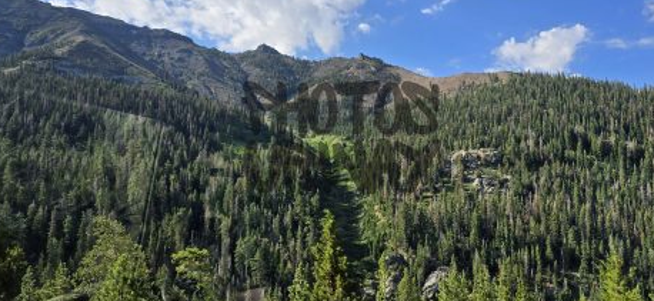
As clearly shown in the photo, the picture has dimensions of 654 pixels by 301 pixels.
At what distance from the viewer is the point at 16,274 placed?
3021 cm

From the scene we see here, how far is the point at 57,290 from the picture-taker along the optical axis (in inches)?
3005

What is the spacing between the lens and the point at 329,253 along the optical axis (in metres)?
34.8

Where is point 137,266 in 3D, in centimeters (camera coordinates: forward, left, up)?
(4978, 1639, -1002)

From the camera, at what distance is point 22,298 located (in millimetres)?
75898

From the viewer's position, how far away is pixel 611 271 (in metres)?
52.7

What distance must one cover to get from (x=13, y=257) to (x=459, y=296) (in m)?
61.4

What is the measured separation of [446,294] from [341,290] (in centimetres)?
4881

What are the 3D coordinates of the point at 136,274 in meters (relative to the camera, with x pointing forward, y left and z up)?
(47.10, 15.62, -10.18)

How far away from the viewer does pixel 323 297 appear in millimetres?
34731

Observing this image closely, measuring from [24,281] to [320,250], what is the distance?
62.7 m

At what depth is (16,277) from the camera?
3005 centimetres

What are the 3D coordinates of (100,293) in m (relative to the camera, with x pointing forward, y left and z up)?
(50.71, 19.92, -12.57)

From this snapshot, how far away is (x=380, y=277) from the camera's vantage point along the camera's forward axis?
41.9m

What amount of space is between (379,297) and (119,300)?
804 inches

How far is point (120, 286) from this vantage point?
4532 centimetres
